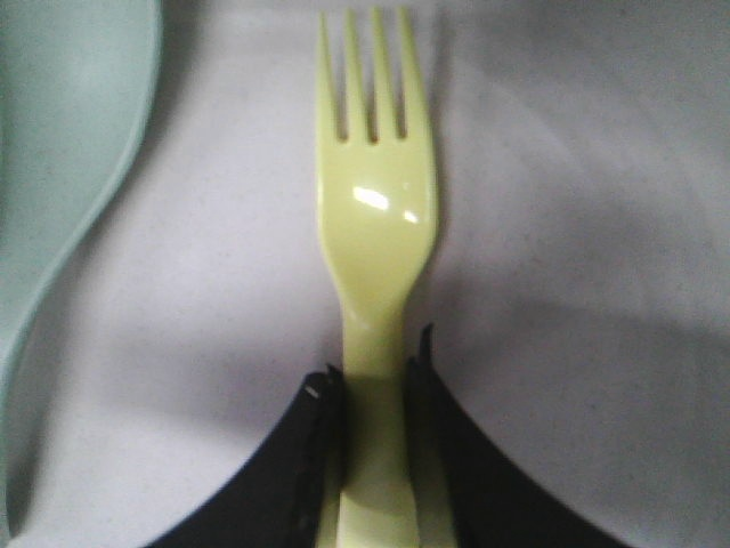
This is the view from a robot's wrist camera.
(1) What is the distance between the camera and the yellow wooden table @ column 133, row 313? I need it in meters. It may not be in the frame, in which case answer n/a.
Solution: n/a
(2) Is point column 194, row 64 located more distant from the camera compared to point column 329, row 407?
Solution: Yes.
(3) Where in the image can you see the small bright yellow plastic fork? It may not be in the frame, in which case answer n/a.
Solution: column 374, row 258
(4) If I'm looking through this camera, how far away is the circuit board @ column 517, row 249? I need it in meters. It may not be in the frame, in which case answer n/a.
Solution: n/a
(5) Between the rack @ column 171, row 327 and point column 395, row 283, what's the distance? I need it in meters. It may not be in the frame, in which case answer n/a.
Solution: n/a
(6) Find the depth of point column 333, row 440. I need it in meters.
Solution: 0.094
